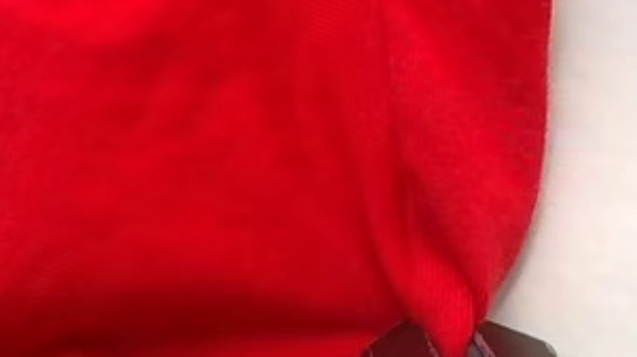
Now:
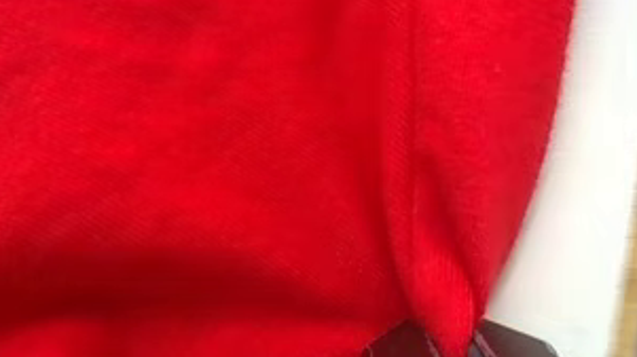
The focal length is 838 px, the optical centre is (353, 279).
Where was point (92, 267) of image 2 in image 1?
moved
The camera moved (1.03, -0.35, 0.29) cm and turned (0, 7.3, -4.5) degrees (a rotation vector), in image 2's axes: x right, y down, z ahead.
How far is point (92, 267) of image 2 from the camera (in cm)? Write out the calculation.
Same point in image 1: it moved, so can't triangulate
Estimated depth ≈ 9.2 cm
